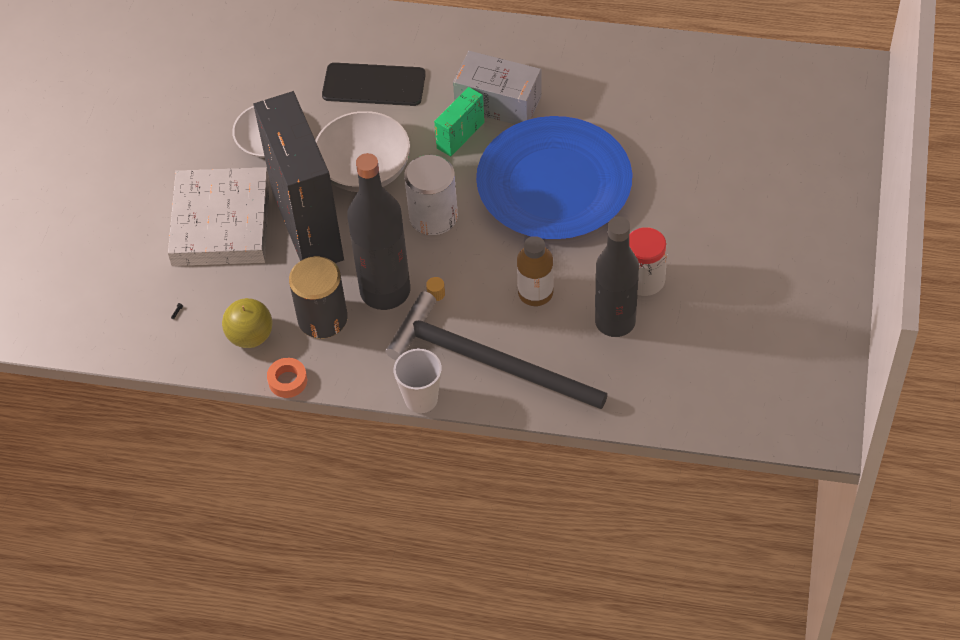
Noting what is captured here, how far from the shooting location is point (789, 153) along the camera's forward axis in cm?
286.9

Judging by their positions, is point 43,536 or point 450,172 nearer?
point 450,172

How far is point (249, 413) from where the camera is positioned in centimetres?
357.8

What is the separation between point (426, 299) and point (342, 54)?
1.725 feet

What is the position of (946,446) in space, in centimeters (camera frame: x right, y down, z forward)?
(87.4, 23.7, 347.8)

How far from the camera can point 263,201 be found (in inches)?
110.80

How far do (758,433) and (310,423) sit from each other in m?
1.201

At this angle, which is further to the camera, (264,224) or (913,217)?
(264,224)

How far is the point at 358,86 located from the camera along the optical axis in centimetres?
296.9

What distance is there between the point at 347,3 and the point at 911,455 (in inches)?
52.97

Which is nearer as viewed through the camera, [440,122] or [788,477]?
[440,122]

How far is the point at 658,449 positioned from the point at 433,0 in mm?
1842

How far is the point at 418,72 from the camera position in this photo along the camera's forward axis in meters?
2.980

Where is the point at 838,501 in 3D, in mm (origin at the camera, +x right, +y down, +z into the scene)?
(559, 283, 2896)

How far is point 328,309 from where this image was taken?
265.3 centimetres

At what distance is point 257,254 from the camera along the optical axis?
2.774 meters

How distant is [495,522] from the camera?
3427mm

